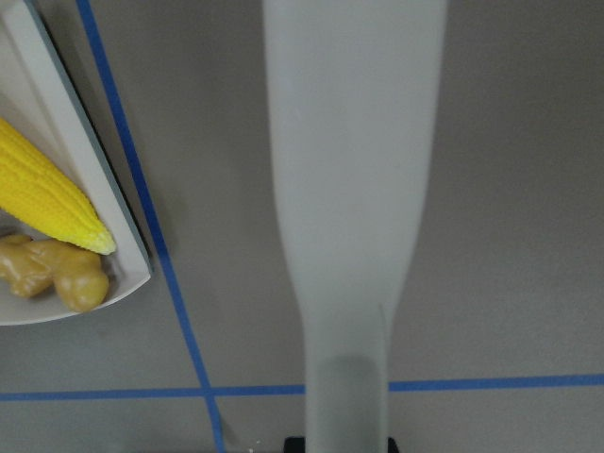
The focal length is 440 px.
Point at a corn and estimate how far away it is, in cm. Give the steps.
Position in the image: (39, 193)
Edges: (23, 222), (64, 176)
Span in pixels = sqrt((64 - 23)^2 + (222 - 176)^2) = 62 px
True span: about 4.6 cm
Depth = focal length * true span / span in pixels = 440 * 4.6 / 62 = 32.6 cm
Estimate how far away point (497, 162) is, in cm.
28.6
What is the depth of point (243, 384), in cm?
39.8
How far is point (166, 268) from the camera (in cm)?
36.9
